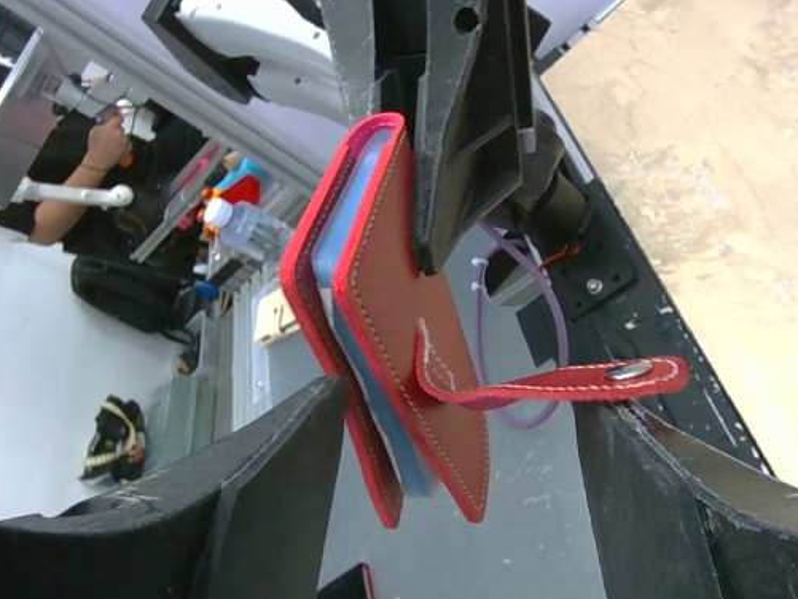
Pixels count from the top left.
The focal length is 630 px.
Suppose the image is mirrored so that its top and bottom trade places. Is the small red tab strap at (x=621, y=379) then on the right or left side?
right
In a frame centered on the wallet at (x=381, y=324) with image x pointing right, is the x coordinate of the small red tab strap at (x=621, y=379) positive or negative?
positive
